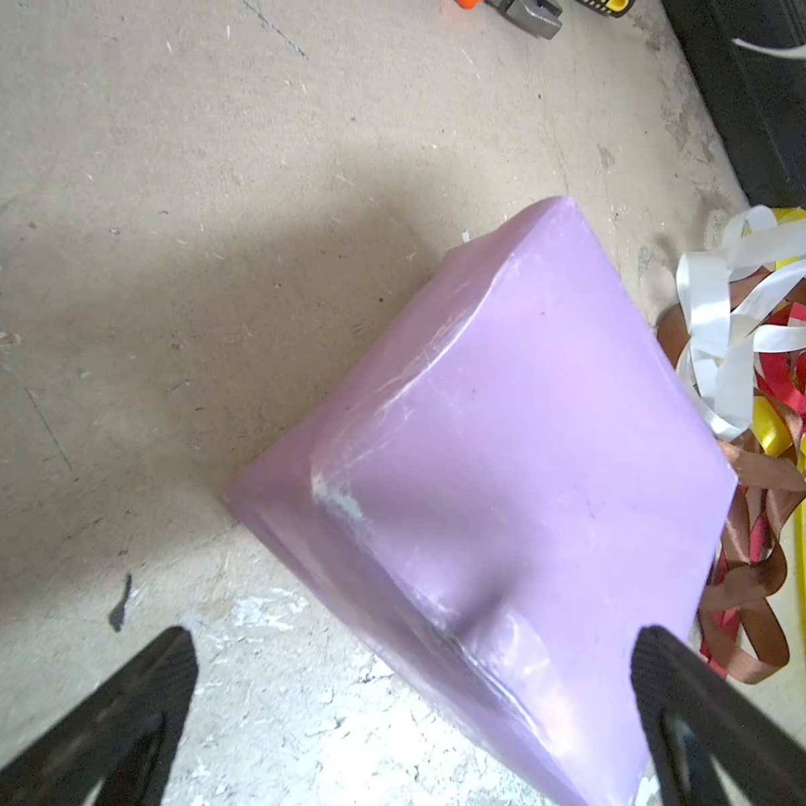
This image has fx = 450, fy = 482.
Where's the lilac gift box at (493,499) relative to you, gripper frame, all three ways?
right by 1.9 cm, then up by 1.4 cm, then forward by 3.1 cm
